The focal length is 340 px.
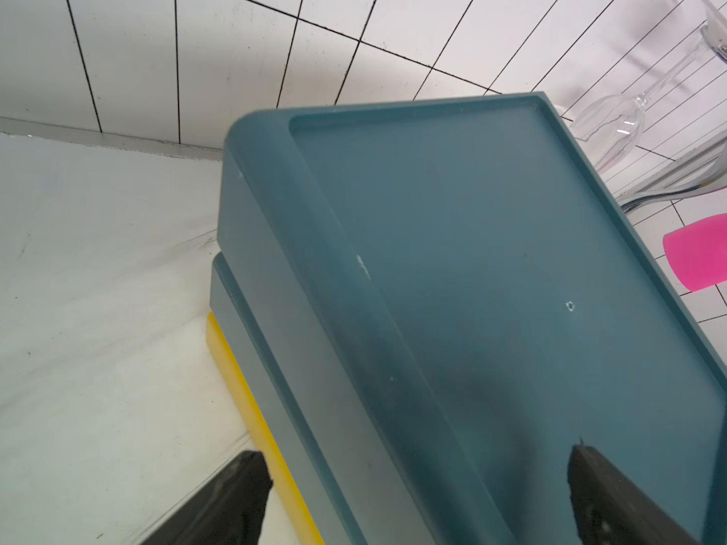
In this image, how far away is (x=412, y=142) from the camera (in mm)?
128

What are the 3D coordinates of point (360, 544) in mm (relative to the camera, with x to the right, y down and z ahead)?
(0, 96, 131)

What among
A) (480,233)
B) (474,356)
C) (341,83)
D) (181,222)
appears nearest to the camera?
(474,356)

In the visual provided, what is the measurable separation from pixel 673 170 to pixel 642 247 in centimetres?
59.9

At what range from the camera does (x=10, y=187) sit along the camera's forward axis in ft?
0.894

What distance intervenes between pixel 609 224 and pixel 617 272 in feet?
0.096

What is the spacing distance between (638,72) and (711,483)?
0.439 metres

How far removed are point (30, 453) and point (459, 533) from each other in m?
0.261

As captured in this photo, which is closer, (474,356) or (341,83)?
(474,356)

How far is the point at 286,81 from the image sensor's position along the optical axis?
0.321 m

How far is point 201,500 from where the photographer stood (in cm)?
7.8

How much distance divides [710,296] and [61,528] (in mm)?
871

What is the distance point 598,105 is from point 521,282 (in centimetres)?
36.2

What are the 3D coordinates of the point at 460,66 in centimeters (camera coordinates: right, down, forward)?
(10.3, -20.2, 34.4)

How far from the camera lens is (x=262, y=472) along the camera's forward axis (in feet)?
0.323

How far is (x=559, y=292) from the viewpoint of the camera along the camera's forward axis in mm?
134

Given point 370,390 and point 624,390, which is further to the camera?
point 624,390

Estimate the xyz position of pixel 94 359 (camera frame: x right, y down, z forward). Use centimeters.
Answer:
(-17.6, 5.4, 25.0)

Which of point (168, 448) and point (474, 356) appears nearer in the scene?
point (474, 356)

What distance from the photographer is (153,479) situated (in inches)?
9.33

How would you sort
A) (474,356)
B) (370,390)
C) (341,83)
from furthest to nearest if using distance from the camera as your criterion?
(341,83) > (474,356) > (370,390)

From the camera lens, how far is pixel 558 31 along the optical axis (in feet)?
1.063

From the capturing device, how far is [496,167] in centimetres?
14.7
